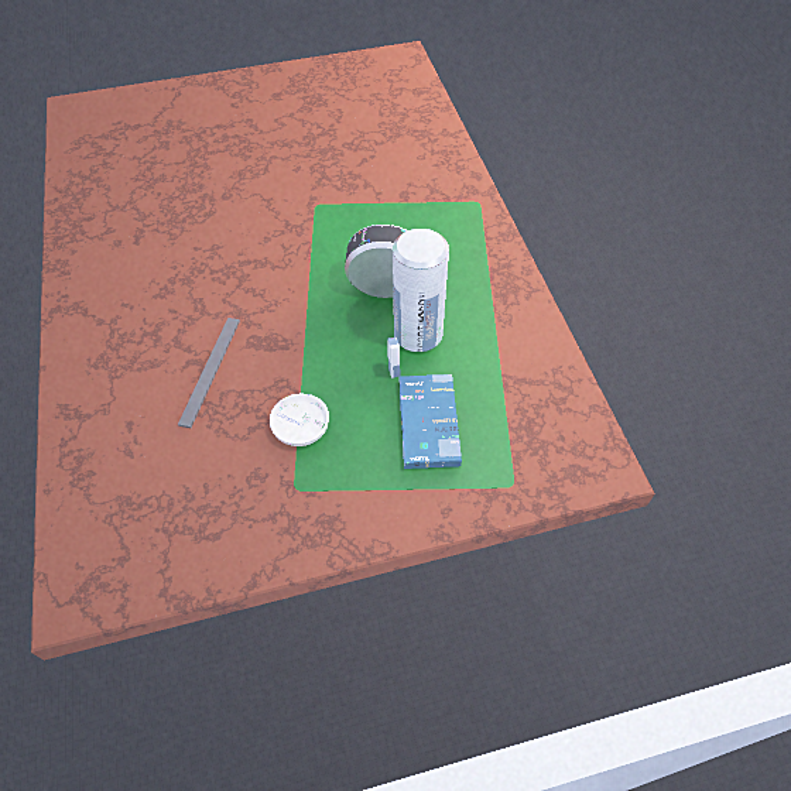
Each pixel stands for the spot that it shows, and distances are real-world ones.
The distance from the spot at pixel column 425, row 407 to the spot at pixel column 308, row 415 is 119 mm.
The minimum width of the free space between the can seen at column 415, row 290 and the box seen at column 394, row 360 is 22 mm.
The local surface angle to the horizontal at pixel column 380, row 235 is 4°.
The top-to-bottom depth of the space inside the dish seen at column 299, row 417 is 9 mm.
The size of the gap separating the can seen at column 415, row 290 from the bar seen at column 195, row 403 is 173 mm.
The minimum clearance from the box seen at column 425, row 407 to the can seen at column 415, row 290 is 36 mm.
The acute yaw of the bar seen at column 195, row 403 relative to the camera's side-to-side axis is 77°.
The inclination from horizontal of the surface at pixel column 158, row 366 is 0°.
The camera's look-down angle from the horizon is 56°.
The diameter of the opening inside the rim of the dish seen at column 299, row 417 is 55 mm.
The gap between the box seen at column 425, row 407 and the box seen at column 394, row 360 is 8 mm.
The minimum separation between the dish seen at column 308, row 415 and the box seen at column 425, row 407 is 72 mm.
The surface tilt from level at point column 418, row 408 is 0°.
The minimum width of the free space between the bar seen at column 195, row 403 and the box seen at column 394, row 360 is 176 mm.
